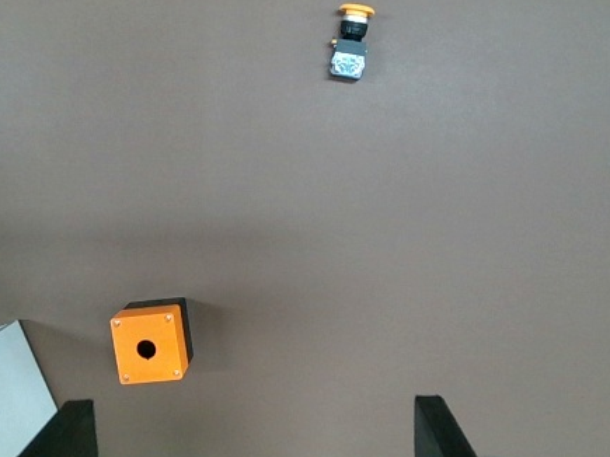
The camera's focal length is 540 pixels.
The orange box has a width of 85 mm.
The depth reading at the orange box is 600 mm.
